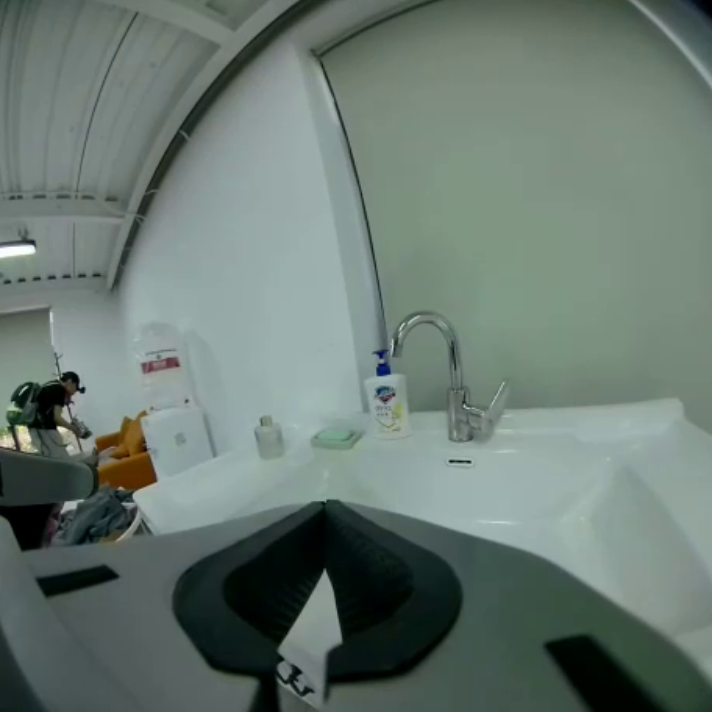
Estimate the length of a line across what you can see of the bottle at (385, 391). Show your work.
True span ~ 19.8 cm
Edges: (381, 350), (391, 438)
Span in pixels = sqrt((391 - 381)**2 + (438 - 350)**2) = 89 px
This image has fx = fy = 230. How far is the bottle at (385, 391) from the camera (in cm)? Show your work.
Distance from the camera = focal length * true span / span in pixels = 230 * 19.8 / 89 = 51.2 cm
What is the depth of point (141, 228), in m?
1.765
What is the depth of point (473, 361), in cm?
57.5
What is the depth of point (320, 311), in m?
0.663
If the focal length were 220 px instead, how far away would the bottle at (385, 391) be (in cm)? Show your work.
Distance from the camera = focal length * true span / span in pixels = 220 * 19.8 / 89 = 48.9 cm
